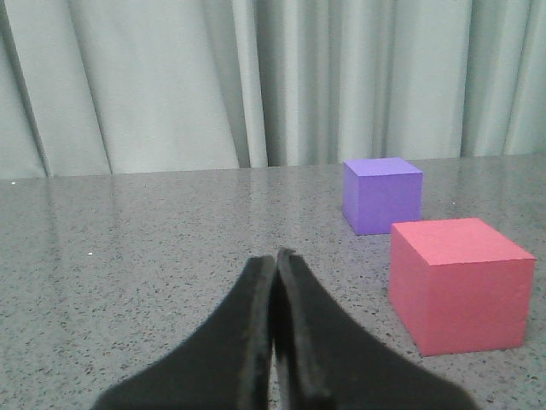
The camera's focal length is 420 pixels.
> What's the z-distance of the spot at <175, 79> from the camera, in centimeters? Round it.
62 cm
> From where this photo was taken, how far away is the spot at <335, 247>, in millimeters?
379 mm
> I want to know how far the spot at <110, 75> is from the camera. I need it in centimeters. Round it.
62 cm
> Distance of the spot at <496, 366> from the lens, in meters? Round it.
0.23 m
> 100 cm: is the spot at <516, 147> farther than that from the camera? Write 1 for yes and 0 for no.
0
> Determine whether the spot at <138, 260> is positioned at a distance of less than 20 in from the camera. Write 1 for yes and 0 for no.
1
